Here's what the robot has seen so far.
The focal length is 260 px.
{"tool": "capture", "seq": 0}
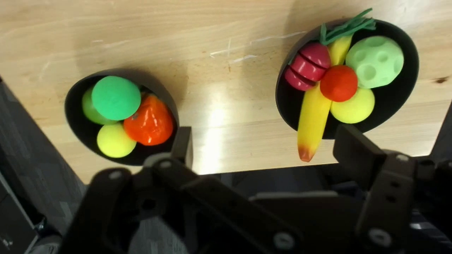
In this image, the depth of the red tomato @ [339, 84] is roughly 0.311 metres.
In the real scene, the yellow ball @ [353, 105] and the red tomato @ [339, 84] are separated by 0.051 metres, point to point.
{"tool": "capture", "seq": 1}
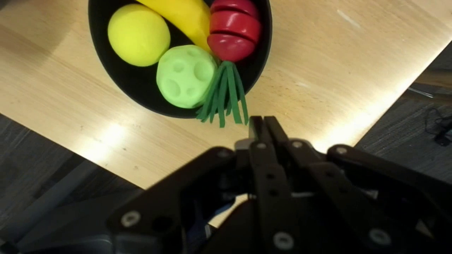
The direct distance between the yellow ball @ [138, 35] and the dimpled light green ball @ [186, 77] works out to 0.059 metres.
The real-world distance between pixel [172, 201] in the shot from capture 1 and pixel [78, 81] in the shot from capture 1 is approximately 0.314 metres.
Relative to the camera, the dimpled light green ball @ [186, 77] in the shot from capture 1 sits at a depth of 0.243 metres.
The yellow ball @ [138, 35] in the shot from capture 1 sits 0.241 metres from the camera.
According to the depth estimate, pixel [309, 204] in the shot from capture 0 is 0.090 metres from the camera.
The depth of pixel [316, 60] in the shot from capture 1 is 0.296 metres.
